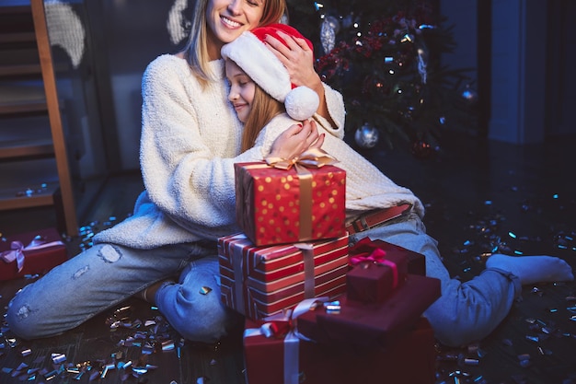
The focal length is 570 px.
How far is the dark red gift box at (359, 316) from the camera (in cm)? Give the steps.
Endpoints: (299, 332), (440, 283)
True size: about 25.1 cm
Size in the image = sqrt((440 - 299)^2 + (332 - 283)^2) = 149 px
Depth = focal length * true size / size in the image = 570 * 25.1 / 149 = 96.0 cm
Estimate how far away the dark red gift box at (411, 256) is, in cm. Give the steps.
Endpoints: (350, 247), (425, 270)
True size: about 16.8 cm
Size in the image = sqrt((425 - 350)^2 + (270 - 247)^2) = 78 px
Depth = focal length * true size / size in the image = 570 * 16.8 / 78 = 122.8 cm
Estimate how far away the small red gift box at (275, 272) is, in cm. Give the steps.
Endpoints: (219, 274), (346, 274)
True size: about 25.4 cm
Size in the image = 346 - 219 = 127 px
Depth = focal length * true size / size in the image = 570 * 25.4 / 127 = 114.0 cm
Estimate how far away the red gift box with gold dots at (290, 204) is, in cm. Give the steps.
Endpoints: (235, 204), (345, 204)
True size: about 21.2 cm
Size in the image = 345 - 235 = 110 px
Depth = focal length * true size / size in the image = 570 * 21.2 / 110 = 109.9 cm
